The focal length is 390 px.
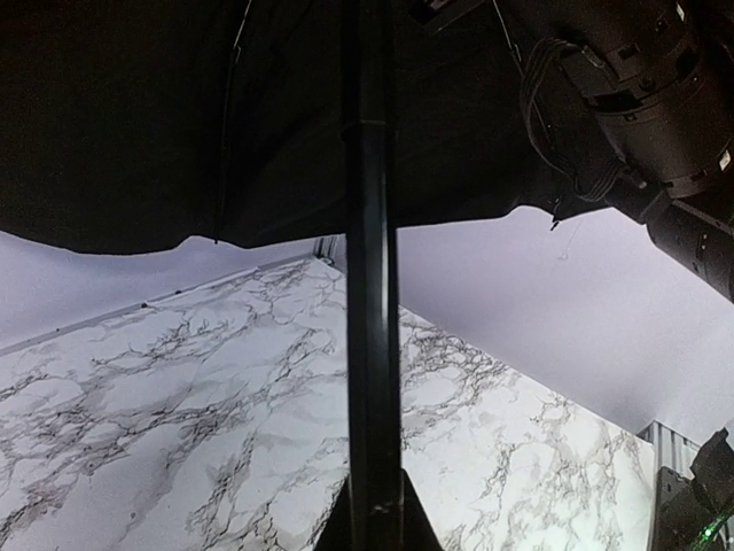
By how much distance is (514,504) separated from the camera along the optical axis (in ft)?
1.125

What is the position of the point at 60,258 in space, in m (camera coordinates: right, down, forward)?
(-0.411, -0.032, 0.392)

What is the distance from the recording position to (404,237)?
71.4cm

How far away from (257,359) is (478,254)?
39.3 centimetres

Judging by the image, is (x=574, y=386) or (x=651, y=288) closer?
(x=651, y=288)

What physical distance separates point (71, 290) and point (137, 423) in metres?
0.236

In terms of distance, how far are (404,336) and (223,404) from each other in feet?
0.973

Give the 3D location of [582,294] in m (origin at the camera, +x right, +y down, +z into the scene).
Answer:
(0.327, 0.018, 0.549)

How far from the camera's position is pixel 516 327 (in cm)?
62.6

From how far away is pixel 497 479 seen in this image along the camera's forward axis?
0.371 meters

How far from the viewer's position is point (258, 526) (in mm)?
274

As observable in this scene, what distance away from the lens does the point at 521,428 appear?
0.451 m

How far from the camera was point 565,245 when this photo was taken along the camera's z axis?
546 mm

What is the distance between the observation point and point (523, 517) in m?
0.329

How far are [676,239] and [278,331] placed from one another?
0.483 m

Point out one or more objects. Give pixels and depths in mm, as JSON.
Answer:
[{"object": "shaft", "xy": [374, 344], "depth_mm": 54}]

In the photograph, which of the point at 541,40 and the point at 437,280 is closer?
the point at 541,40
